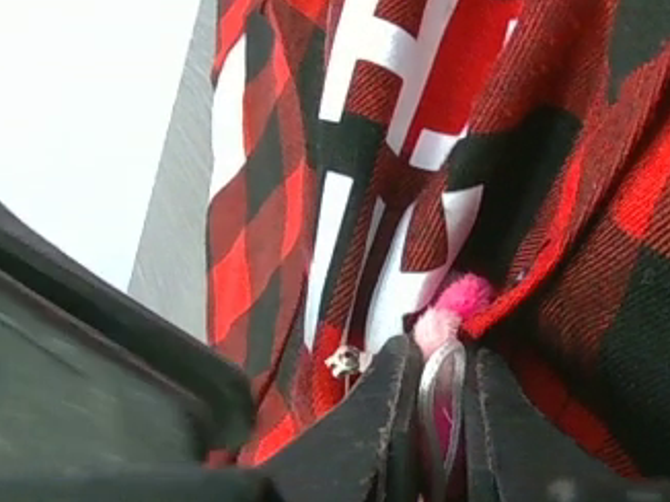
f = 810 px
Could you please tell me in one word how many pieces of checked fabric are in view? One
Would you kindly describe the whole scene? A red and black checked cloth with white printed shapes hangs in folds across most of the view. Dark gripper fingers reach in from the bottom, near a fuzzy pink item and a small shiny ornament. A bright white area and a strip of grey surface are visible at the upper left.
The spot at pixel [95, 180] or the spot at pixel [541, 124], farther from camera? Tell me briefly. The spot at pixel [95, 180], I'd say.
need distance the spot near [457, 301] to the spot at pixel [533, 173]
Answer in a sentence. I'd say 2.8 cm.
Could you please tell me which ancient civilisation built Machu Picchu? The Inca civilisation
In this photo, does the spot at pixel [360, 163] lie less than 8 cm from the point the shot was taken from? No.
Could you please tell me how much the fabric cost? I'm sorry, but the photo doesn't show what the fabric cost.
